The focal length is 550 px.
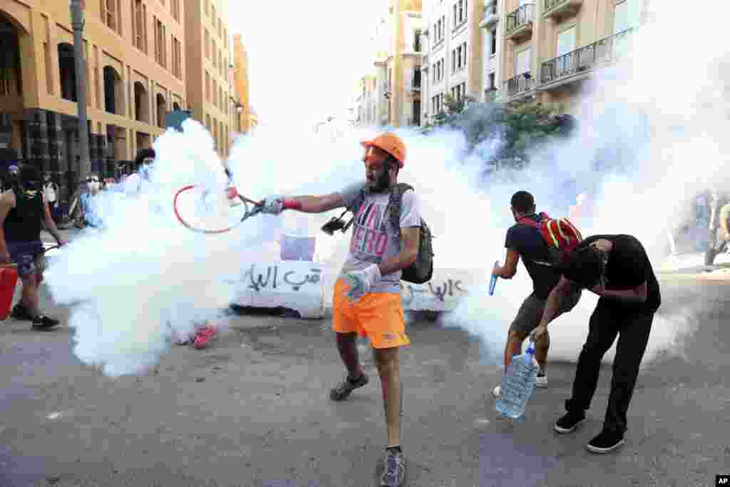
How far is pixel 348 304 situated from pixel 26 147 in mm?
14470

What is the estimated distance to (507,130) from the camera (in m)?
11.9

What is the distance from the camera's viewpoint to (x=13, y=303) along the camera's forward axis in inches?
262

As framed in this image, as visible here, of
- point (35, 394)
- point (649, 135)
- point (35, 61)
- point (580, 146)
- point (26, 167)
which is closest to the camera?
point (35, 394)

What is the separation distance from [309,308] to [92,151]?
14.4 metres

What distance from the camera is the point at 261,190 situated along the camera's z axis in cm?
567

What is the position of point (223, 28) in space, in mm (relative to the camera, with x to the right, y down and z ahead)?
(-12100, -18349, 46688)

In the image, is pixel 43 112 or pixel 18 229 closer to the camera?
pixel 18 229

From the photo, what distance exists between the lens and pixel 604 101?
10.3m

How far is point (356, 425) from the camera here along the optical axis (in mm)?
3479

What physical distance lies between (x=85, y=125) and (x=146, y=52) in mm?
12575

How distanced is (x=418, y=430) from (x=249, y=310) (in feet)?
11.0

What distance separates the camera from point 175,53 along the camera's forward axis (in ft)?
95.1

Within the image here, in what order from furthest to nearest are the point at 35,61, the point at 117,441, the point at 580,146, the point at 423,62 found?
the point at 423,62 > the point at 35,61 > the point at 580,146 > the point at 117,441

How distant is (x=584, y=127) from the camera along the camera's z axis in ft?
36.5

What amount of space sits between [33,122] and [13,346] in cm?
1134

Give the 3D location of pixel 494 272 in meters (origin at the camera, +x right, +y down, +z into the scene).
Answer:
(0.94, 0.21, 3.96)

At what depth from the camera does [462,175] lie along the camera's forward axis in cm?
849

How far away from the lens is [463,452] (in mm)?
3166

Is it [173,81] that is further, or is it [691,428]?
[173,81]

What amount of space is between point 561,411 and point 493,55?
26191 mm

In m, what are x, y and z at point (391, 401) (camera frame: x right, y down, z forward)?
(0.15, 0.86, 2.97)

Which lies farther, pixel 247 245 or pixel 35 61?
pixel 35 61
